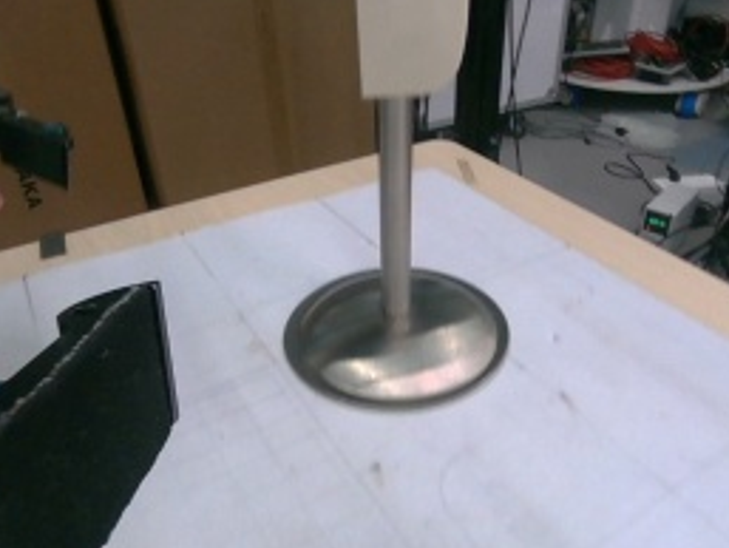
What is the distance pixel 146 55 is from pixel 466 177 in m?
1.28

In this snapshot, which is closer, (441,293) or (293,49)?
(441,293)

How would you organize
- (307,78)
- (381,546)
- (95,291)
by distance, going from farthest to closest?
(307,78)
(95,291)
(381,546)

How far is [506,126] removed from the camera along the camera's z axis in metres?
2.52

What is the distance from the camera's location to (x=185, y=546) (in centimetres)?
28.4

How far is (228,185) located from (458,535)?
174.1cm

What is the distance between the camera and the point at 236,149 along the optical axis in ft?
6.15

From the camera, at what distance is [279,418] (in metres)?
0.35

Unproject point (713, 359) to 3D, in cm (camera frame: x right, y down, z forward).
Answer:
(21.8, 5.3, 37.4)

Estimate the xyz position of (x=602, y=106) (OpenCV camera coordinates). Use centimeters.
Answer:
(109.2, -76.7, 277.4)

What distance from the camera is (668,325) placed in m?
0.41

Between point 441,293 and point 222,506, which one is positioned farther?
point 441,293

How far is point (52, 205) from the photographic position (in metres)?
1.77

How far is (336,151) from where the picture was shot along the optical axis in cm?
205.9

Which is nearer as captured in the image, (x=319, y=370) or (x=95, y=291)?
(x=319, y=370)

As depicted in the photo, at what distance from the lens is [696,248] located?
166.2cm

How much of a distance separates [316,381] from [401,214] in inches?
4.37

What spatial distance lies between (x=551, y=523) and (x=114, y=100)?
5.697 feet

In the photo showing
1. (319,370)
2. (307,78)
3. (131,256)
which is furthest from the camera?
(307,78)

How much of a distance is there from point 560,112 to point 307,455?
2682mm

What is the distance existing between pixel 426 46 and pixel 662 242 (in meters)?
1.54

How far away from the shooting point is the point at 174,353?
1.322ft

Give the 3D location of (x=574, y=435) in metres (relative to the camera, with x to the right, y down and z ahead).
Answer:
(0.114, 0.087, 0.327)
